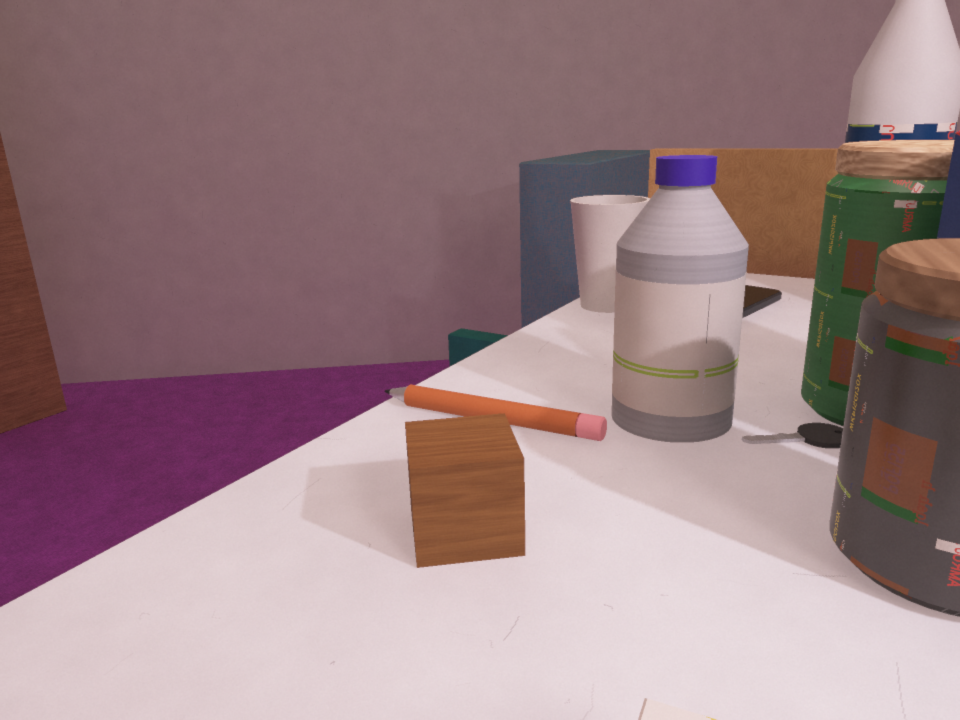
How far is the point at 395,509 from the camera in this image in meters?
0.328

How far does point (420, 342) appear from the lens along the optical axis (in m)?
3.120

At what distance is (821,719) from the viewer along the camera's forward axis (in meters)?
0.209

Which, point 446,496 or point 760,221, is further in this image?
point 760,221

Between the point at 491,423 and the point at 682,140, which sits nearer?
the point at 491,423

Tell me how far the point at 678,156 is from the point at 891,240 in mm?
110

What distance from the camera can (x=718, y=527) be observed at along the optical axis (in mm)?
305

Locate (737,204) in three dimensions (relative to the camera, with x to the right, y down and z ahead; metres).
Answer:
(0.279, -0.168, 0.779)

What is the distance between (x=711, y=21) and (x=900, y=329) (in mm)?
2992

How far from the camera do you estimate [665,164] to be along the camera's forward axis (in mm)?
360

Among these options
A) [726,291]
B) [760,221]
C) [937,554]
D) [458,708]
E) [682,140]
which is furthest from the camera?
[682,140]

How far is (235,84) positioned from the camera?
8.913ft

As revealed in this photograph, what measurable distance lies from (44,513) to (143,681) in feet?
7.000

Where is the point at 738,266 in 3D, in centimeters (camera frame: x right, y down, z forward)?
(12.9, -4.7, 36.0)

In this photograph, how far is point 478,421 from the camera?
0.310 metres

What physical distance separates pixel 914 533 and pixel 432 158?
2790 millimetres

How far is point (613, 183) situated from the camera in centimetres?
190.5
